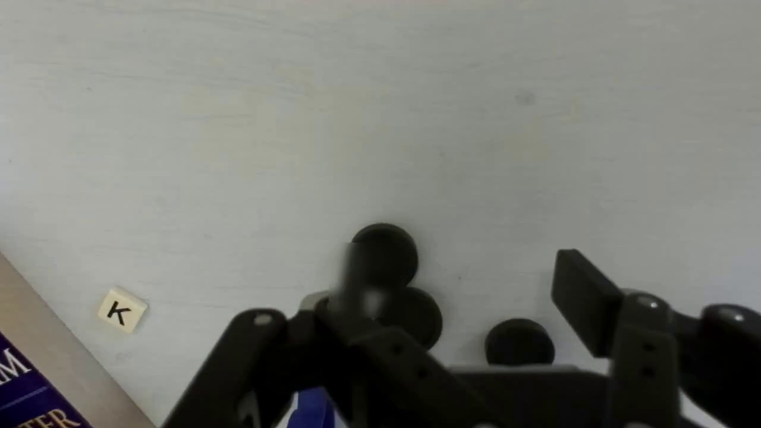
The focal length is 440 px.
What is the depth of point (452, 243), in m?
0.193
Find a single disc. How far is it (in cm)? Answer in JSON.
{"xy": [521, 343], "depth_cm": 19.8}
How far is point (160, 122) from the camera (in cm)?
18.3
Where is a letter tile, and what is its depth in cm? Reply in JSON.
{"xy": [122, 310], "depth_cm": 21.5}
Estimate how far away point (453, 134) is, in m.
0.176
